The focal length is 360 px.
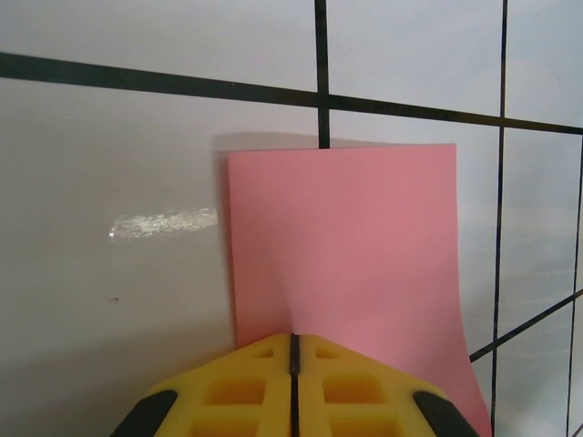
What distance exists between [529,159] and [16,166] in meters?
0.197

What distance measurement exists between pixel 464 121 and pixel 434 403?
111 mm

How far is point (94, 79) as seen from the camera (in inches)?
2.59

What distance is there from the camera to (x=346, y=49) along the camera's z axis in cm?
10.0

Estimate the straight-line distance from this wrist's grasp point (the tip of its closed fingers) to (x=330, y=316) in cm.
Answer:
1.5

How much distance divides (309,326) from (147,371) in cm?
4.3

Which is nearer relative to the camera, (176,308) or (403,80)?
(176,308)

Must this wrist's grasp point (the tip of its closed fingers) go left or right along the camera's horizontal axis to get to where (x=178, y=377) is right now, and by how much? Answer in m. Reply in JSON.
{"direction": "left", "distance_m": 0.023}

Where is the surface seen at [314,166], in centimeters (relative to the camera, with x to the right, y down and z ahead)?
(0.7, -1.4, 9.5)

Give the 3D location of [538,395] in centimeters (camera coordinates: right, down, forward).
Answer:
(14.0, 9.8, 20.0)

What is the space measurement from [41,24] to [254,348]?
0.243 feet

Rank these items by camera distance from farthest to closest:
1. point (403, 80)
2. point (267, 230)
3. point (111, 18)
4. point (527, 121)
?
1. point (527, 121)
2. point (403, 80)
3. point (267, 230)
4. point (111, 18)

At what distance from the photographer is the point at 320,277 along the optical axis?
9.9 centimetres

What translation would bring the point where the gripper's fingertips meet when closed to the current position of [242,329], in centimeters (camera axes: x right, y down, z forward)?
(-1.3, -0.8, -0.7)

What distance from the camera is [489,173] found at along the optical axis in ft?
0.492

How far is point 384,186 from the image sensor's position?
0.111m

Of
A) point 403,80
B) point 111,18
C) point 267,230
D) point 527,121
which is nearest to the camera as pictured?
point 111,18

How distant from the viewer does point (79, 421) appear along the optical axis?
0.068 metres

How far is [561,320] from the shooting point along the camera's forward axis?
0.692 ft

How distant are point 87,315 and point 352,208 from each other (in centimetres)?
7.0

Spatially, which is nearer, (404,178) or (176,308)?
(176,308)

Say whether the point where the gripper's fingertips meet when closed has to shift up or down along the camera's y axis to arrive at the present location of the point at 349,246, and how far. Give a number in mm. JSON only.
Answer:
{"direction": "up", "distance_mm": 27}

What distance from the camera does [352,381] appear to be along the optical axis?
0.071m

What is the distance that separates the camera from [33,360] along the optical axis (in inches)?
2.50

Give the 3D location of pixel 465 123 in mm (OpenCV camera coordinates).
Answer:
(67, -37, 136)

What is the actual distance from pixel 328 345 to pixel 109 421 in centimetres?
4.8

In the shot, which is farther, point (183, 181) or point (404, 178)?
point (404, 178)
